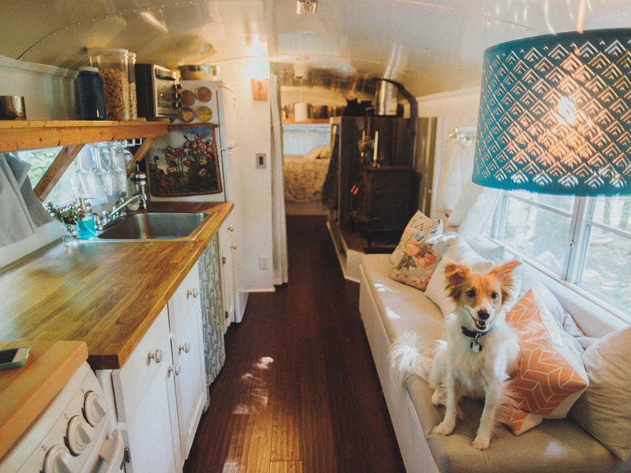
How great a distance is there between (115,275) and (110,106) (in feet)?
2.77

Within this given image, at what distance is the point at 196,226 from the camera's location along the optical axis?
8.83ft

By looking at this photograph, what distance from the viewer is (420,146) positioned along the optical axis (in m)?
4.16

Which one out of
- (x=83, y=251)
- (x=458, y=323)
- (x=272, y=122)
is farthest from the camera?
(x=272, y=122)

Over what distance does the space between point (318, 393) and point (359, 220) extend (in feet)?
7.85

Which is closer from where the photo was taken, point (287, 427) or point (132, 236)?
point (287, 427)

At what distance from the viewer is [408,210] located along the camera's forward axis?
426 cm

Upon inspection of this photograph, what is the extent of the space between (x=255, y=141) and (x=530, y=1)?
239 cm

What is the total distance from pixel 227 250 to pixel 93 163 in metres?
1.00

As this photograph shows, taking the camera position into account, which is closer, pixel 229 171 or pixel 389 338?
pixel 389 338

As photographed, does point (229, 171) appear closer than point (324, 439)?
No

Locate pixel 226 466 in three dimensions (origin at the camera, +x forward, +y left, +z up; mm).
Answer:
(1938, 413, -1064)

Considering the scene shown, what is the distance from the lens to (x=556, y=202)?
7.90ft

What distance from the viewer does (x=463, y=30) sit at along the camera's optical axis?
2.11 m

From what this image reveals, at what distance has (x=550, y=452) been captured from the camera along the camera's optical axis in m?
1.34

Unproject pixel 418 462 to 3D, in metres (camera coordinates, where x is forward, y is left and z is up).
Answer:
(1.64, -0.40, -0.88)

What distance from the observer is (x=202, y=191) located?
307cm

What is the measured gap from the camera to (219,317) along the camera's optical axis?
260 cm

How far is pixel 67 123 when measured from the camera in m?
1.48

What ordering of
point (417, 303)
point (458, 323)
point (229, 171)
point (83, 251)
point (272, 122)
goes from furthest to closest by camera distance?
point (272, 122) → point (229, 171) → point (417, 303) → point (83, 251) → point (458, 323)

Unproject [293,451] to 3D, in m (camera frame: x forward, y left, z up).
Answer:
(2.04, 0.11, -1.05)

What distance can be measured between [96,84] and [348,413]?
2.06 m

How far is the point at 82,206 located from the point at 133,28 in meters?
0.91
